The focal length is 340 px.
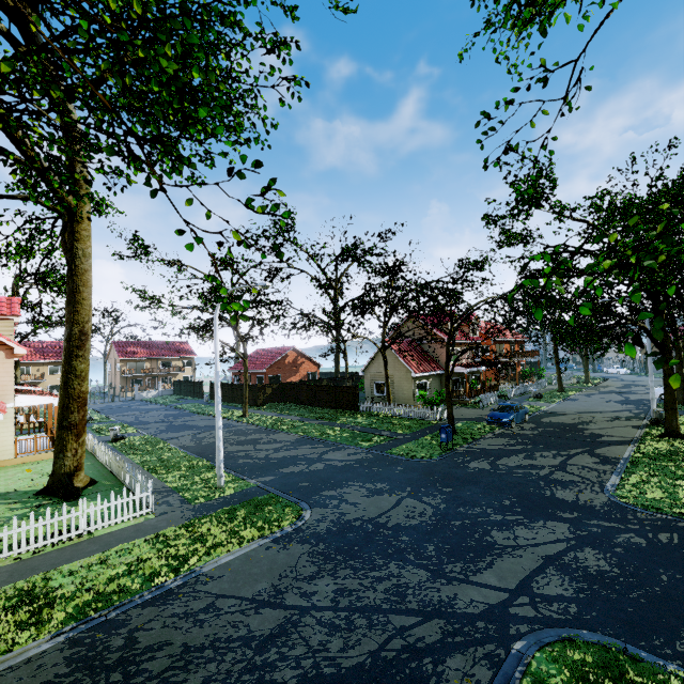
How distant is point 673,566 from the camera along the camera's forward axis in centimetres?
828

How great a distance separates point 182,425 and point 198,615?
2458 cm

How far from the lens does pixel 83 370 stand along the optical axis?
14.5 metres

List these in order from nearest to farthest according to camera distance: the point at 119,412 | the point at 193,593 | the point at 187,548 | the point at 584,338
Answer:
the point at 193,593 → the point at 187,548 → the point at 584,338 → the point at 119,412

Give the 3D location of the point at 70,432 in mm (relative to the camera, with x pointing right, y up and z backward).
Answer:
(-11246, -3734, -14141)

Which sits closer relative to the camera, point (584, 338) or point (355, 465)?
point (355, 465)

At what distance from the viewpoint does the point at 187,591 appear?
8.15 metres

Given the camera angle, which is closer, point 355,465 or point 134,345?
point 355,465

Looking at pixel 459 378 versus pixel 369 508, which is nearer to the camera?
pixel 369 508

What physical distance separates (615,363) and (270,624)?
296 feet

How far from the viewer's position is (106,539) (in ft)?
34.8

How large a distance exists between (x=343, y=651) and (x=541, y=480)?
11204 millimetres

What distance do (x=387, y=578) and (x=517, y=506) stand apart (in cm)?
610

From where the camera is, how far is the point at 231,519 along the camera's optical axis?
11.6 m

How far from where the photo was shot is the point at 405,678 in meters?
5.75

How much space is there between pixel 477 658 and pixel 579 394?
4002 centimetres

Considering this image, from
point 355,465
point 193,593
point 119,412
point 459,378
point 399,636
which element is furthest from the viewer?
point 119,412

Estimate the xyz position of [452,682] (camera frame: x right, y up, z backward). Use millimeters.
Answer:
(1824, -5614, -5641)

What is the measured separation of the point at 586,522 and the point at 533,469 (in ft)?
15.9

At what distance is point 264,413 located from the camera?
3381 cm

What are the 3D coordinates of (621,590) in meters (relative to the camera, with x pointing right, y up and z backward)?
(6.18, -5.50, -7.57)

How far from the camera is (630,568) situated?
8.30 meters

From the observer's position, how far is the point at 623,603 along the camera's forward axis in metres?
7.19
